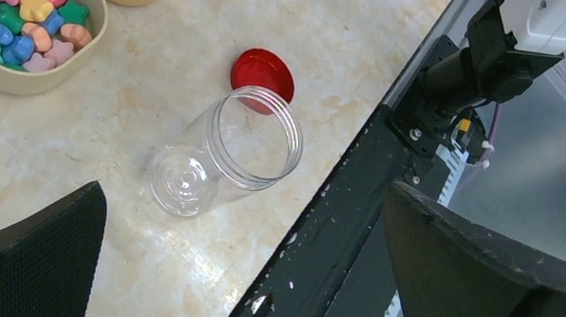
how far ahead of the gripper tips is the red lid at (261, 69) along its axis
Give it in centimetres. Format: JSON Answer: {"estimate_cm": 26.2}
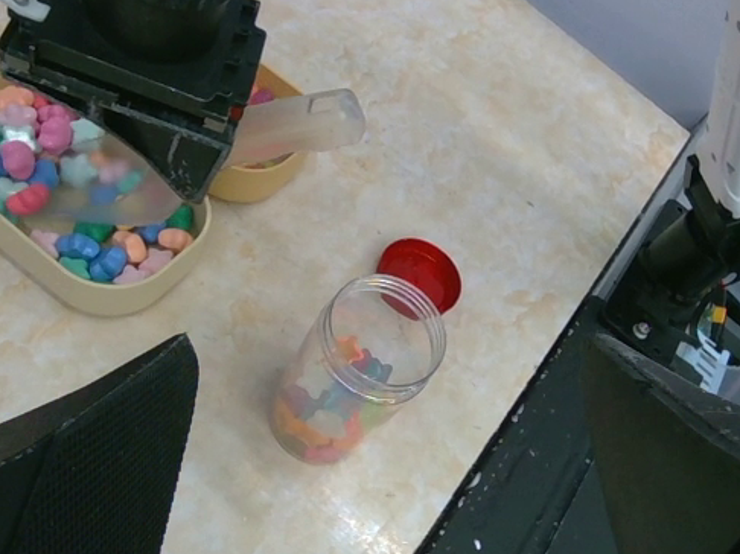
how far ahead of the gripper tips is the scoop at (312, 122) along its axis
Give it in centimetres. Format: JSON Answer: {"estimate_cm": 18.5}
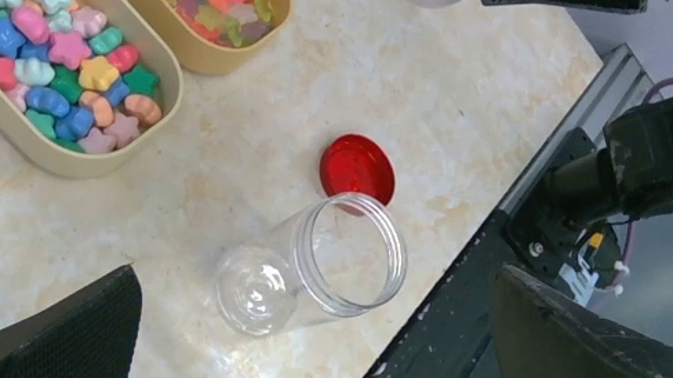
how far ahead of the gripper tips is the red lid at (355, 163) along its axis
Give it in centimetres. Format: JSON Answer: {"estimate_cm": 25.0}
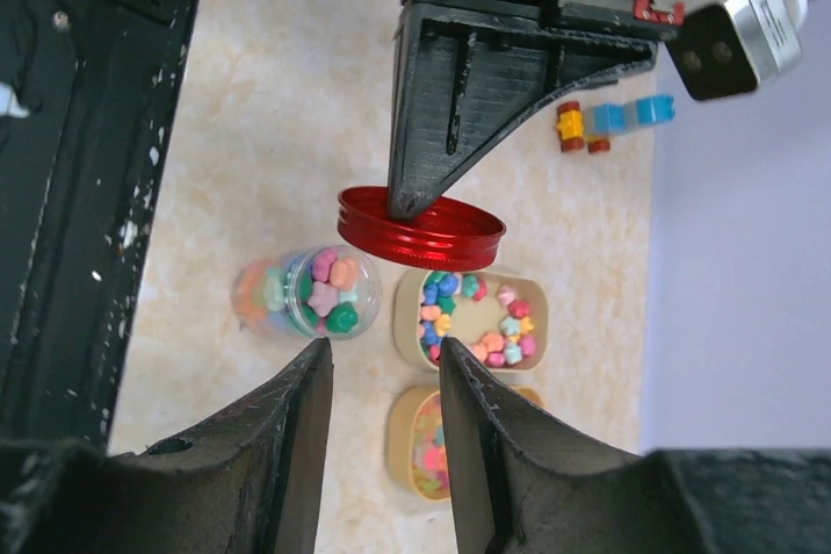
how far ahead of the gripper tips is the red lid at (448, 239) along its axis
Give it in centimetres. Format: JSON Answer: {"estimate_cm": 4.2}
